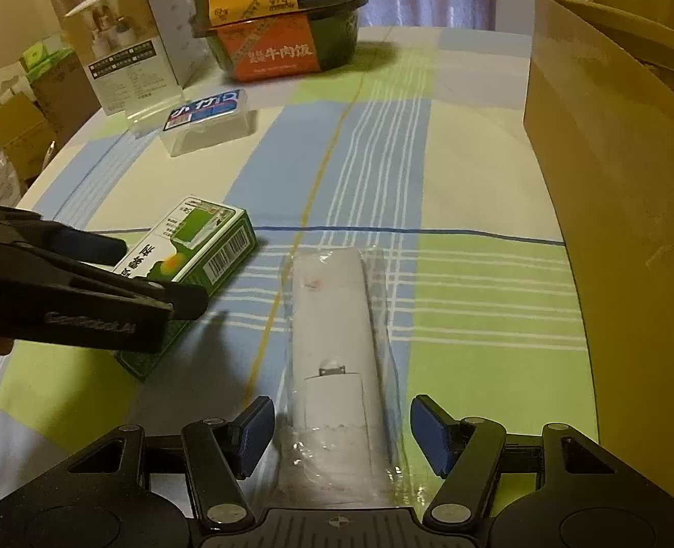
Q1. Guess how far the green-and-white box near [195, 253] is from the lens. A rough figure will do. Write numbers in words.
A1. Twenty centimetres.

Q2. Which is more close to camera, the spot at [89, 186] or the tablecloth near [467, 315]?
A2. The tablecloth near [467, 315].

Q3. Camera distance of the wrapped remote near [339, 336]? A rough figure will do. Write numbers in words.
A3. Sixteen centimetres.

Q4. Which is closer to where the photo was taken from, the spot at [411, 185] or the cardboard box wall near [621, 212]?
A4. The cardboard box wall near [621, 212].

Q5. Does the spot at [291, 445] fall at a range of less than 20 centimetres from the camera? Write 1 for yes and 0 for no.
A5. 1

Q6. Estimate depth: the spot at [240, 329]. A rough figure will do. Write numbers in words.
A6. Twenty centimetres.

Q7. Out of the spot at [70, 55] and the spot at [634, 162], which one is the farther away?
A7. The spot at [70, 55].

Q8. does the spot at [83, 285] sit further than 5 centimetres away from the lens
Write 1 for yes and 0 for no.
A8. 1

